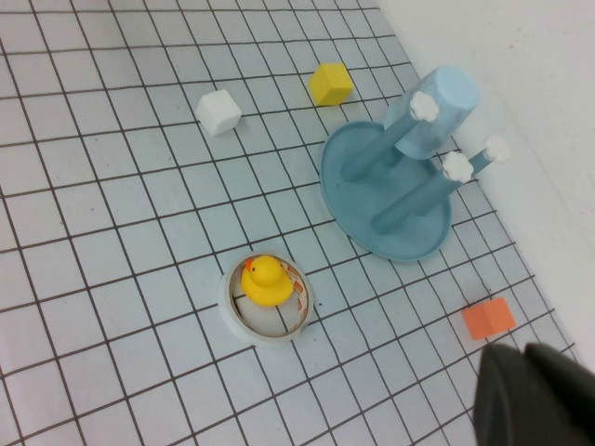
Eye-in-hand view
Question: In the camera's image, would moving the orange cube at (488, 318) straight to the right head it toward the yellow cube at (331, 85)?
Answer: No

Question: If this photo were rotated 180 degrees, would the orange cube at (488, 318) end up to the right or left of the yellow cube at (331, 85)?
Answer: Left

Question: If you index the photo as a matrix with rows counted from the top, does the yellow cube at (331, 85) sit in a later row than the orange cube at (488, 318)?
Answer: No

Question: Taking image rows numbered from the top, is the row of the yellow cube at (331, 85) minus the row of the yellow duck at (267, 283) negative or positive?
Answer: Negative

